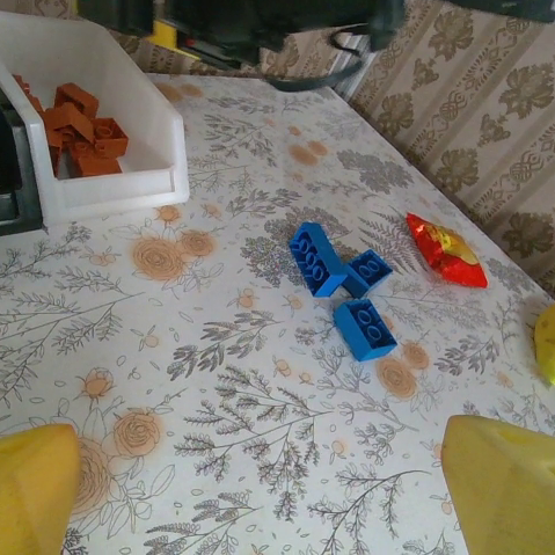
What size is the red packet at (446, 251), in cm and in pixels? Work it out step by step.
Physical size: about 11.7 cm
Endpoints: (408, 214), (481, 286)
Size in pixels = sqrt((481 - 408)^2 + (286 - 214)^2) = 103 px
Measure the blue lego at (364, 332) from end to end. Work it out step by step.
Physical size: about 5.2 cm
Endpoints: (345, 302), (379, 356)
Size in pixels = sqrt((379 - 345)^2 + (356 - 302)^2) = 64 px
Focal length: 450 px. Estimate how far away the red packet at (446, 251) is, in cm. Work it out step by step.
Distance = focal length * physical size / size in pixels = 450 * 11.7 / 103 = 51.1 cm
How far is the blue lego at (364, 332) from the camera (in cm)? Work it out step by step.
Distance = focal length * physical size / size in pixels = 450 * 5.2 / 64 = 36.6 cm
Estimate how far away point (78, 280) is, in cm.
31.6
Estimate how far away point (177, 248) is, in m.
0.375
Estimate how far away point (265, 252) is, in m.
0.417
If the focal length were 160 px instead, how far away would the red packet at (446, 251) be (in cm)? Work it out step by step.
Distance = focal length * physical size / size in pixels = 160 * 11.7 / 103 = 18.2 cm
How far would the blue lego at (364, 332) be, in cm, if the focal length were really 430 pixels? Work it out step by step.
Distance = focal length * physical size / size in pixels = 430 * 5.2 / 64 = 34.9 cm
